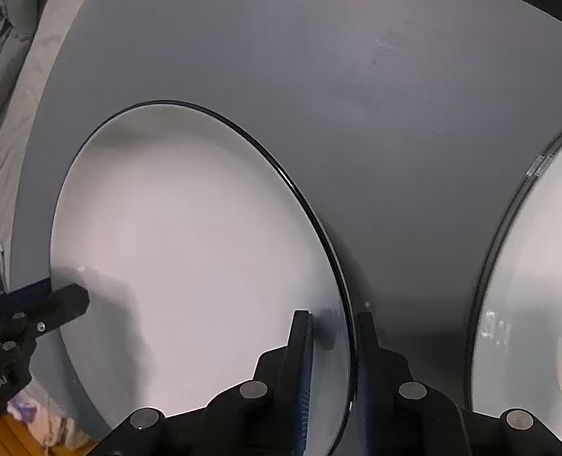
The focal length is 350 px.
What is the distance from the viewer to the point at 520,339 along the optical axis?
0.335ft

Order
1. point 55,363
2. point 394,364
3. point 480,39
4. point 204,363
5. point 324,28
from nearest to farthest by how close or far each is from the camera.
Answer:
point 394,364 < point 480,39 < point 324,28 < point 204,363 < point 55,363

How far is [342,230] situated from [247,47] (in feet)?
0.30

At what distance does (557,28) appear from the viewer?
9.2 cm

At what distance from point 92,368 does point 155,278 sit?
0.222 ft

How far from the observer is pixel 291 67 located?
13.6 centimetres

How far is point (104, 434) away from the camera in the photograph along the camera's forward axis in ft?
0.68

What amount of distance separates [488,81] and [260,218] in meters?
0.10

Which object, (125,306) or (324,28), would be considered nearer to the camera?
(324,28)

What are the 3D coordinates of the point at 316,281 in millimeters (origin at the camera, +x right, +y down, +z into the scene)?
(12, 18, 117)

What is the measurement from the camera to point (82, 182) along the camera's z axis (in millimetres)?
146

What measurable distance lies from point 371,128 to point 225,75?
0.233ft

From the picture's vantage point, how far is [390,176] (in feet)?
0.41

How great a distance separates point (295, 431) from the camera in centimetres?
6.7

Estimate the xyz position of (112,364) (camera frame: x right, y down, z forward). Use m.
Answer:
(-0.094, 0.073, 0.167)

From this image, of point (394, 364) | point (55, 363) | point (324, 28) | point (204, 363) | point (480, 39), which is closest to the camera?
point (394, 364)

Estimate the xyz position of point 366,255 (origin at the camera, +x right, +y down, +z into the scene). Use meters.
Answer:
(0.032, 0.011, 0.130)

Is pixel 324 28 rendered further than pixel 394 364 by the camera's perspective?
Yes

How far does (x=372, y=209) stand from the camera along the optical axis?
0.420ft

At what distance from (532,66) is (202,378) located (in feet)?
0.64

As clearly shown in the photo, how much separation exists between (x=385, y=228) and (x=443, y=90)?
0.06 m

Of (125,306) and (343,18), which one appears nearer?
(343,18)

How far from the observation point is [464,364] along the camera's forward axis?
0.386 ft
